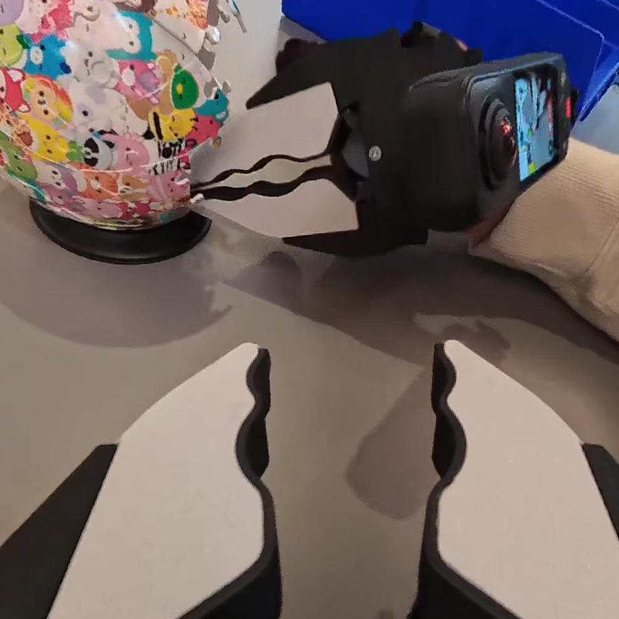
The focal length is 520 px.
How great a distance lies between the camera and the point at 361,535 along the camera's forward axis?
0.205 meters

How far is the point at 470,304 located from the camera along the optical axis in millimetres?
316

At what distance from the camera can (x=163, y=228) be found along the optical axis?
29.3 cm

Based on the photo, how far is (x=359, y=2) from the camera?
473 millimetres

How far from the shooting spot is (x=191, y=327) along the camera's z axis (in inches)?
10.36

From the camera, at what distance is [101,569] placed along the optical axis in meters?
0.068

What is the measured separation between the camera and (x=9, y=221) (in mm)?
287

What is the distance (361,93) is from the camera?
0.780ft
